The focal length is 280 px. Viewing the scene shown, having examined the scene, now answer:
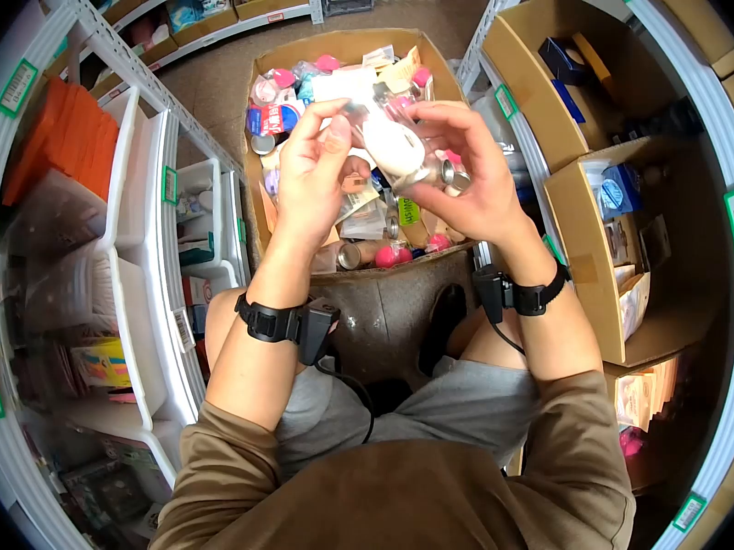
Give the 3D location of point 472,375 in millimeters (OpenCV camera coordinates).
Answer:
(165, 158, 402)

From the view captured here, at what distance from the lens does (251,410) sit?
269 mm

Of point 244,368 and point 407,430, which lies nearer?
point 244,368

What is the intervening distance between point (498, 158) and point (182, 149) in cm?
113.1

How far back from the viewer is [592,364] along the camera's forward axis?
0.852ft

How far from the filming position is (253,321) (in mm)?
258

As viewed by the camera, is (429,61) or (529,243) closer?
(529,243)

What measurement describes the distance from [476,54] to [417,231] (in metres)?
0.436

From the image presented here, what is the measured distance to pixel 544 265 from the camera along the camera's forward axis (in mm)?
253

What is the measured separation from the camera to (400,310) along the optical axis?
2.902ft

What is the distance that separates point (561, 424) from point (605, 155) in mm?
355

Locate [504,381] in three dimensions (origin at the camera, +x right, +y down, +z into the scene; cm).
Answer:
(19.7, 15.3, 35.0)

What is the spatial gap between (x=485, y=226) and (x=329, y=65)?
596mm

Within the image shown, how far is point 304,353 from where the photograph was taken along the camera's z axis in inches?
11.03

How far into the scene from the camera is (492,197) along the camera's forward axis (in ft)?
0.680

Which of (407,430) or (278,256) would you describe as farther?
(407,430)

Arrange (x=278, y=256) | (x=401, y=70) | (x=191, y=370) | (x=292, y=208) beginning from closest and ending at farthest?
(x=292, y=208), (x=278, y=256), (x=191, y=370), (x=401, y=70)

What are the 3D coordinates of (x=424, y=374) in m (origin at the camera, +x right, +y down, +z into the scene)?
(0.178, 0.308, 0.825)

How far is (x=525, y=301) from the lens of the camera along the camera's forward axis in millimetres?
271

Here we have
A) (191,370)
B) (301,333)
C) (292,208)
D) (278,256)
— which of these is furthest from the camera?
(191,370)

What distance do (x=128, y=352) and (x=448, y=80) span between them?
2.512 feet

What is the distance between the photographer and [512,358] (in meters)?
0.348

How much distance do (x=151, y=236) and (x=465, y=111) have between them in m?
0.479
